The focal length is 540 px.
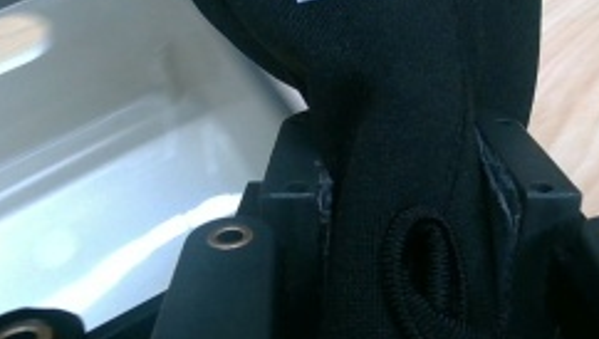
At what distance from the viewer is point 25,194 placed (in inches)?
10.09

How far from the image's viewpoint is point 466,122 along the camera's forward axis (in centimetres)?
9.3

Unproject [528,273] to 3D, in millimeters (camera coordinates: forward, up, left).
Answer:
(81, -16, -36)

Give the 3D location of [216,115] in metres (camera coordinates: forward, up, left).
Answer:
(0.267, 0.027, 0.039)

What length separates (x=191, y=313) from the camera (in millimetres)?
64

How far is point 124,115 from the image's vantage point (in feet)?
0.894

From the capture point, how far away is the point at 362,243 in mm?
85

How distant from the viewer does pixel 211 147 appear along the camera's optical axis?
0.870ft

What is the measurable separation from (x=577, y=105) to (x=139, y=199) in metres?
0.227

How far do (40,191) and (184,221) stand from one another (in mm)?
67

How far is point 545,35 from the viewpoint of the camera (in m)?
0.293

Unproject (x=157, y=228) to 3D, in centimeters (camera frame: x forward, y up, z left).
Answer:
(24.9, -2.6, 6.2)

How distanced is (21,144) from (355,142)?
0.217m

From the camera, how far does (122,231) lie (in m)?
0.248

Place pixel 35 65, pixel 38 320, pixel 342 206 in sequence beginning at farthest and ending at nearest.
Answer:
pixel 35 65 > pixel 342 206 > pixel 38 320

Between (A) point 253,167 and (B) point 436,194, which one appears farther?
(A) point 253,167

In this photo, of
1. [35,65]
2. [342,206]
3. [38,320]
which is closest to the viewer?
[38,320]

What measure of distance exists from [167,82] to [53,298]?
109 millimetres

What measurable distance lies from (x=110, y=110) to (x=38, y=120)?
31mm

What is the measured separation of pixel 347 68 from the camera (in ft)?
0.315

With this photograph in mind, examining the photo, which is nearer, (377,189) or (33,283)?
(377,189)

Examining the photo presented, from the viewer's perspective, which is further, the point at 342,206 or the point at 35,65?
the point at 35,65

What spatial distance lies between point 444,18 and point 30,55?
0.622 ft
